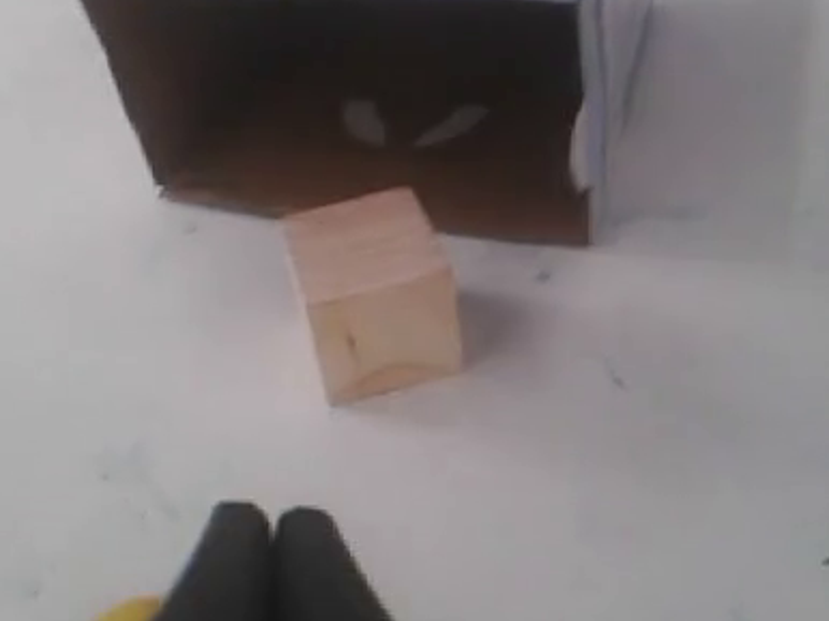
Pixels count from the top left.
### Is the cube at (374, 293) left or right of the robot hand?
right

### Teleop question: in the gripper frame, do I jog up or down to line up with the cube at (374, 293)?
down

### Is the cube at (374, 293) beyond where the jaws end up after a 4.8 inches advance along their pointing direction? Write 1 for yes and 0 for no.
1

